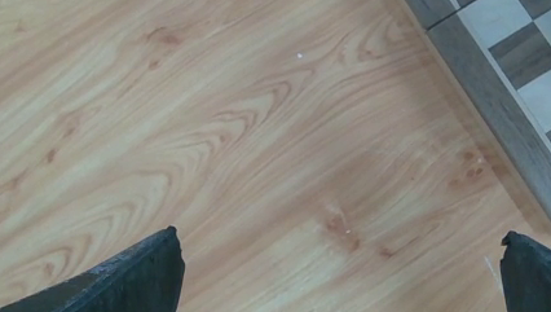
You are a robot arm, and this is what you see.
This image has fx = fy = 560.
Between the surface at (265, 26) and the surface at (402, 49), what's the distance?
roughly 9.4cm
Between the surface at (528, 190) and the surface at (404, 205), what's the distance?
roughly 7.5cm
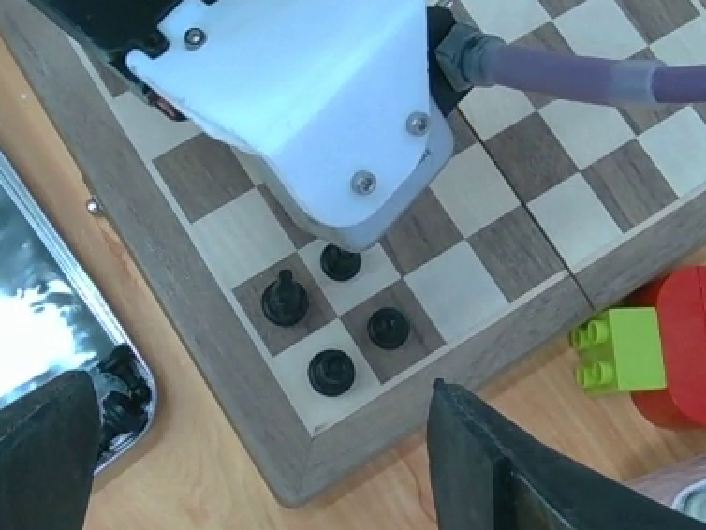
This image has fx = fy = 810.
Between the surface at (381, 354) and the surface at (596, 521), what's the distance?
roughly 22.9cm
Between the surface at (139, 49) and the surface at (182, 429), what's the distance?
roughly 17.0cm
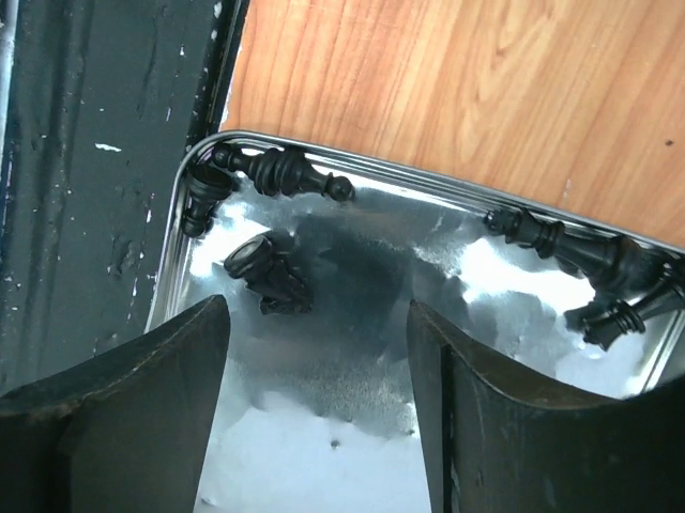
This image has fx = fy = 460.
Between the surface at (330, 302) and the surface at (244, 37), what's the distance?
roughly 9.3cm
Between the surface at (279, 445) and the surface at (660, 456), what's the distance?
roughly 16.4cm
